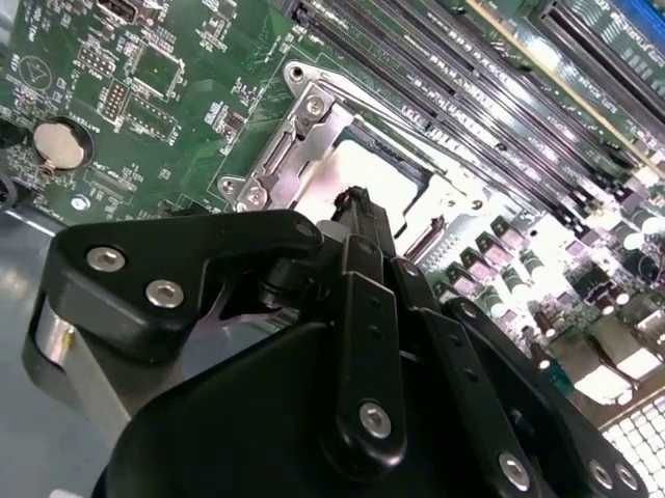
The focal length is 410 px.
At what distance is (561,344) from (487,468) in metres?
0.18

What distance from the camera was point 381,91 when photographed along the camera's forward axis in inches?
6.27

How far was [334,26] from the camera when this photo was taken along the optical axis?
0.15 metres

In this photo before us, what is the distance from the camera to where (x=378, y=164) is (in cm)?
16.7

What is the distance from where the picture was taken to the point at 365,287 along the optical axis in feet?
0.32

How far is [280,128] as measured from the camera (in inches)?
6.48

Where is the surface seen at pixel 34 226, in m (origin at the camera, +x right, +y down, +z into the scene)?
(-0.136, -0.009, 0.187)

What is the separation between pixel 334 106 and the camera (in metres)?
0.16

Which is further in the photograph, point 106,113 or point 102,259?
point 106,113

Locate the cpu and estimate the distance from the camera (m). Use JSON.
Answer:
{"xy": [394, 167], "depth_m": 0.170}

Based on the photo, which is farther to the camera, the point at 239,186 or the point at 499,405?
the point at 239,186

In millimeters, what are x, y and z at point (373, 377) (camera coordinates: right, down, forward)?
(7, 23, 71)

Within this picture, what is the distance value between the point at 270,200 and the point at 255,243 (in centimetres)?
8.4

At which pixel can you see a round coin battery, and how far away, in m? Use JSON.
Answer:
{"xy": [58, 143], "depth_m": 0.169}

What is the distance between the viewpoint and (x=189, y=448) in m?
0.06

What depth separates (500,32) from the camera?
0.15m

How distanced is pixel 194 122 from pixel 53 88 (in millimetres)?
58

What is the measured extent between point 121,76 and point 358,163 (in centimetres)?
10.0

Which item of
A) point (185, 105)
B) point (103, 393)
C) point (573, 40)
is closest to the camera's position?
point (103, 393)
